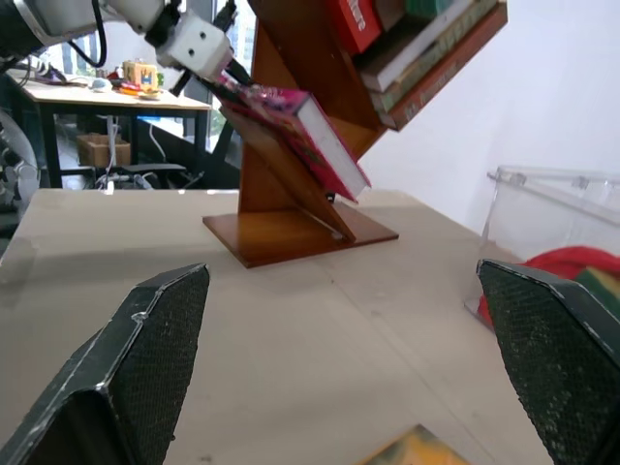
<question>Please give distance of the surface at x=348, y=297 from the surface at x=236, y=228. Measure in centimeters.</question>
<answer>22.4 centimeters</answer>
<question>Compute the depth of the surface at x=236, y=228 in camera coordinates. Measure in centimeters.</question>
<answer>60.4 centimeters</answer>
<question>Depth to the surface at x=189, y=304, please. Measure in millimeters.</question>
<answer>90 millimeters</answer>
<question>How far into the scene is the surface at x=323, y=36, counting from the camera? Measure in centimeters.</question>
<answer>46.5 centimeters</answer>
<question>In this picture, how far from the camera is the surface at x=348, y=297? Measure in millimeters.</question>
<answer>477 millimeters</answer>
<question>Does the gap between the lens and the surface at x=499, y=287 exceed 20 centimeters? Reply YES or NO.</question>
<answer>NO</answer>
